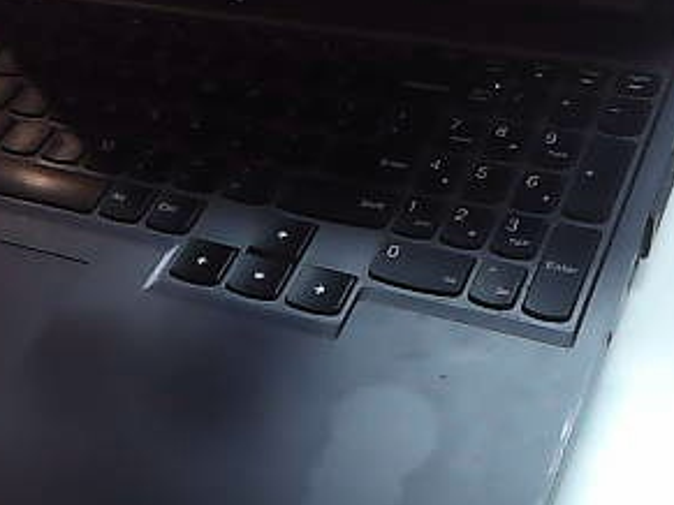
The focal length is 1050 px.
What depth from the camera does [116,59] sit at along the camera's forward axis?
409 millimetres

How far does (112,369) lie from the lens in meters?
0.306

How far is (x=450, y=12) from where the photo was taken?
38.6cm

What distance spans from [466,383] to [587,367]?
31 mm

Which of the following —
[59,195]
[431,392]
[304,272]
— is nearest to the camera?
[431,392]

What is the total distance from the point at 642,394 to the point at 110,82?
227 millimetres

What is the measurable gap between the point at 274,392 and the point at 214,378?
0.019m

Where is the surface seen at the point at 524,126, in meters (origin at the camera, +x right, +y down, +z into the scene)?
(0.060, -0.041, 0.341)

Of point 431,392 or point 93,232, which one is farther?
point 93,232

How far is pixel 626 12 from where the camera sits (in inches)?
14.30

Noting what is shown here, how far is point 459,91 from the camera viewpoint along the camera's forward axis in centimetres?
35.8

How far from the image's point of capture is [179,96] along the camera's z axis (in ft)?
1.266

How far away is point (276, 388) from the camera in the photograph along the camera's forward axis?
29.0cm

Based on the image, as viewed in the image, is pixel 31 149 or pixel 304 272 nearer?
pixel 304 272

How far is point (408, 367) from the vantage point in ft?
0.939

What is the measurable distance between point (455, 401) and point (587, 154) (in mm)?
98

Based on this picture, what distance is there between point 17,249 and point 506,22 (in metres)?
0.187

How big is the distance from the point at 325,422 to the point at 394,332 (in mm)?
34

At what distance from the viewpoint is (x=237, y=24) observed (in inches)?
16.08

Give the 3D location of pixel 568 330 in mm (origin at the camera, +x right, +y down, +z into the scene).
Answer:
(62, 21, 284)

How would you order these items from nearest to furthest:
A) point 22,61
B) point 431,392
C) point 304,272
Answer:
1. point 431,392
2. point 304,272
3. point 22,61

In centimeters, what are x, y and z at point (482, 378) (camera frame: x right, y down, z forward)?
(3.9, 3.3, 27.9)

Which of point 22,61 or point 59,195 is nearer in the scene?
point 59,195
